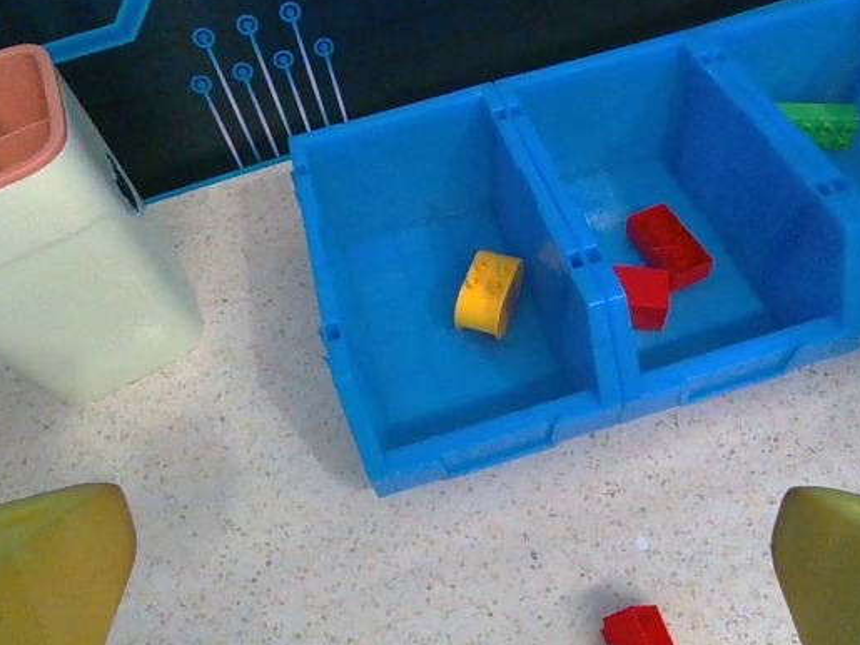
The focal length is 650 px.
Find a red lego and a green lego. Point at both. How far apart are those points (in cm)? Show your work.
Red lego: pixel (657, 229), depth ~ 48.7 cm
Green lego: pixel (830, 124), depth ~ 52.1 cm
Gap across the image ~ 17.7 cm
Depth gap = 52.1 - 48.7 = 3.4 cm
Straight-line distance = sqrt(gap across the image**2 + depth gap**2) = sqrt(17.7**2 + 3.4**2) = 18.0 cm
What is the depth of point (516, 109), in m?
0.453
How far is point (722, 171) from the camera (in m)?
0.469
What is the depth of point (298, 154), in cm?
44.9
